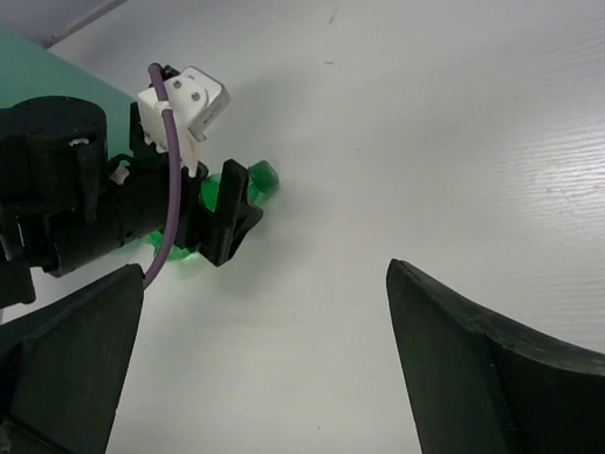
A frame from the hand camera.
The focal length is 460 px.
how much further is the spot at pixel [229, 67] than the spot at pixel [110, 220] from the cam In this image, the spot at pixel [229, 67] is behind the spot at pixel [110, 220] by roughly 0.238 meters.
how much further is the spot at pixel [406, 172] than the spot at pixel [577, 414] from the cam In this image, the spot at pixel [406, 172] is behind the spot at pixel [577, 414] by roughly 0.358 meters.
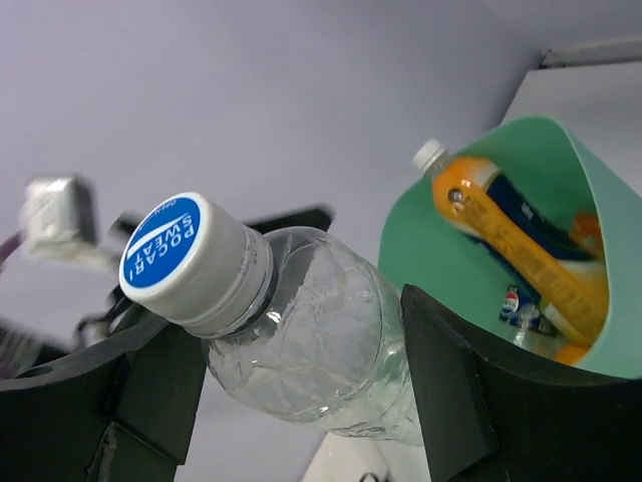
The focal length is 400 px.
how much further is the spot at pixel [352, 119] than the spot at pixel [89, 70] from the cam In this image, the spot at pixel [352, 119] is behind the spot at pixel [89, 70] by roughly 0.130 meters.
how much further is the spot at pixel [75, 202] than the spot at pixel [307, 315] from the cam In this image, the spot at pixel [75, 202] is behind the spot at pixel [307, 315] by roughly 0.115 meters.
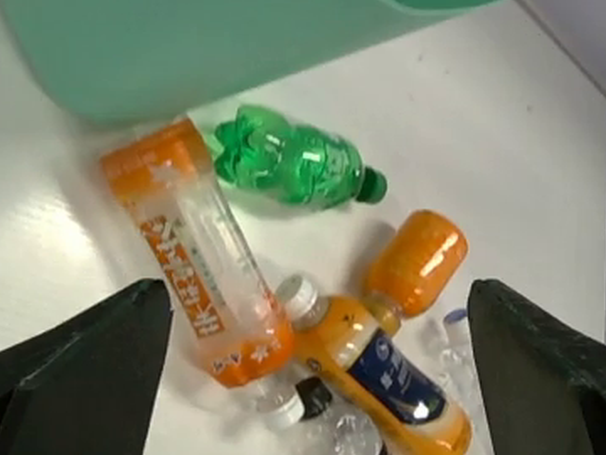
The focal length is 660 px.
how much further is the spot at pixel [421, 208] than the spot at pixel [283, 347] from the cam In this image, the spot at pixel [421, 208] is behind the spot at pixel [283, 347] by roughly 0.219 meters.
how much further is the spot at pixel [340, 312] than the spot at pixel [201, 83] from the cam In this image, the spot at pixel [340, 312] is behind the spot at pixel [201, 83] by roughly 0.138 meters.
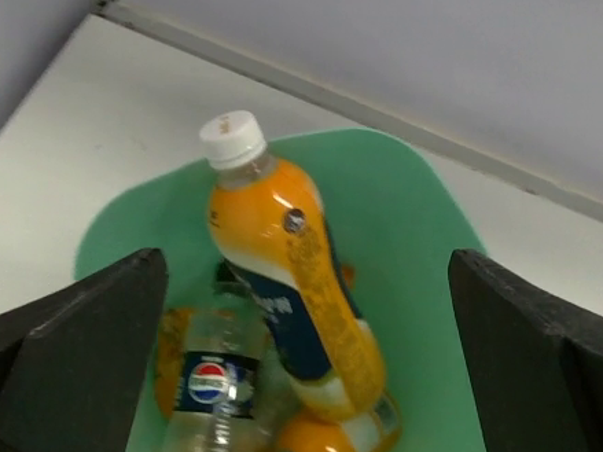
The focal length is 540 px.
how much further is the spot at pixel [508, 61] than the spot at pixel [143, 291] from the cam In this image, the spot at pixel [508, 61] is behind the spot at pixel [143, 291] by roughly 0.379 meters.
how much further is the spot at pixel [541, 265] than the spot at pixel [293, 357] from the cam In this image, the spot at pixel [541, 265] is behind the spot at pixel [293, 357] by roughly 0.282 meters.
